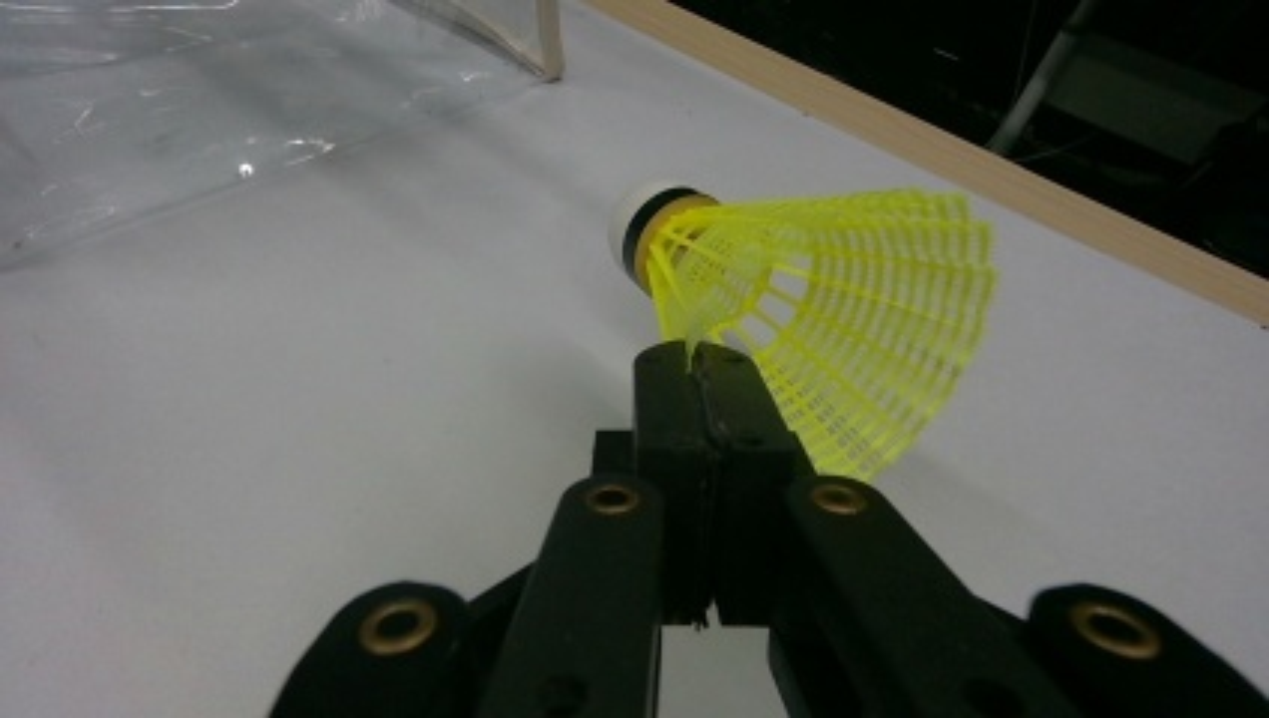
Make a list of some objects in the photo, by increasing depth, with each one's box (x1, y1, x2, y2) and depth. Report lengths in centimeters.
1. yellow badminton shuttlecock: [611, 182, 997, 482]; 13.9 cm
2. clear plastic bag: [0, 0, 563, 266]; 24.4 cm

